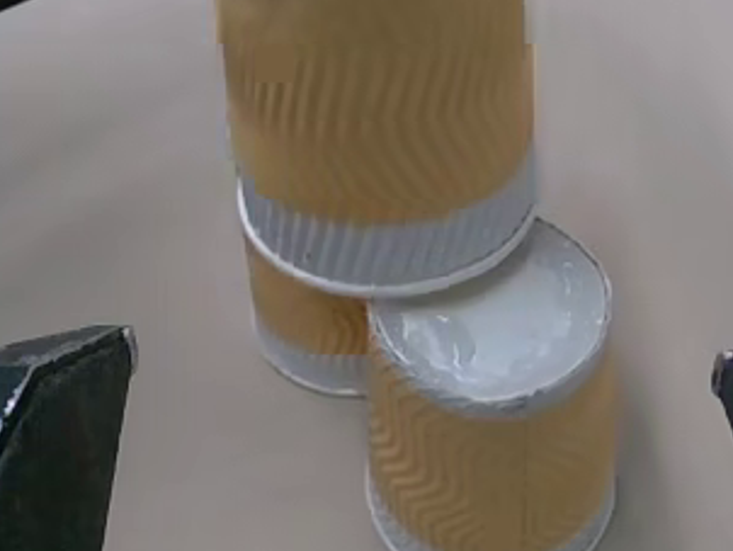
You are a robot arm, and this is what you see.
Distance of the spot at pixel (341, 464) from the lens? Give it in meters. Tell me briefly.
Roughly 0.281 meters.
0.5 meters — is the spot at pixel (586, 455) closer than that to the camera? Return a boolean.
true
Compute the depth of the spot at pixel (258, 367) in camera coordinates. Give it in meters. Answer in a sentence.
The spot at pixel (258, 367) sits about 0.307 meters away.
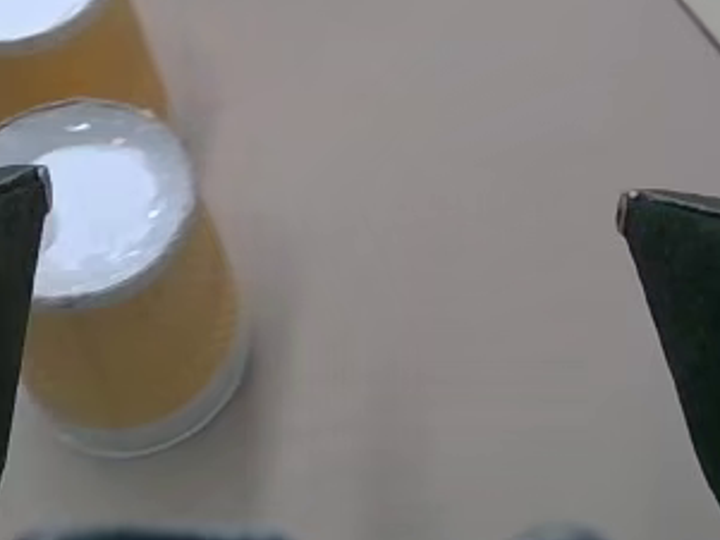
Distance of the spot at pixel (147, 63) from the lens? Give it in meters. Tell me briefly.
Roughly 0.287 meters.
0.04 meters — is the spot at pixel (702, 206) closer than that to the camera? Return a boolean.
false
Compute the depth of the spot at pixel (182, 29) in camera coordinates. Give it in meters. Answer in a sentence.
The spot at pixel (182, 29) sits about 0.346 meters away.
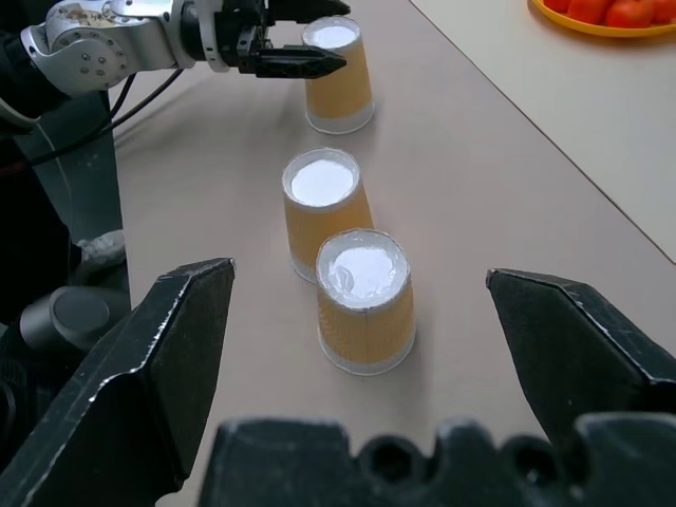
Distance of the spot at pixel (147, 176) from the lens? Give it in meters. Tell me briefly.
Roughly 0.414 meters.
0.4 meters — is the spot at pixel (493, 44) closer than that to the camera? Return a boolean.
false
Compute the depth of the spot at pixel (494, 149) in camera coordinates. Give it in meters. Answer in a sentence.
The spot at pixel (494, 149) sits about 0.396 meters away.
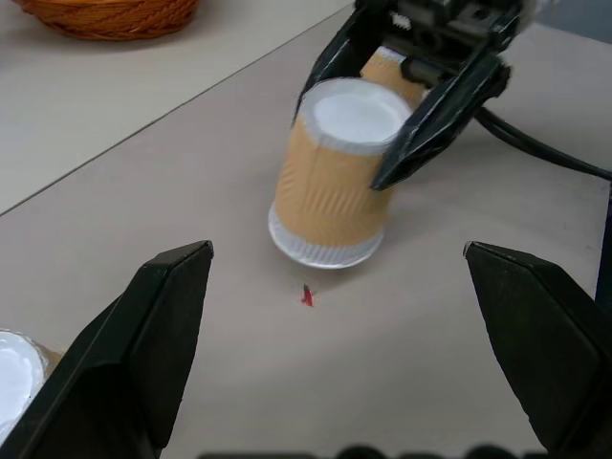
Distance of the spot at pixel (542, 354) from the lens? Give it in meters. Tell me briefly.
Roughly 0.070 meters.
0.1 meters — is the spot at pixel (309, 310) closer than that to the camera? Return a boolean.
false
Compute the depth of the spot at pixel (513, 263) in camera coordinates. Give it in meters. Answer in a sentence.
The spot at pixel (513, 263) sits about 0.081 meters away.
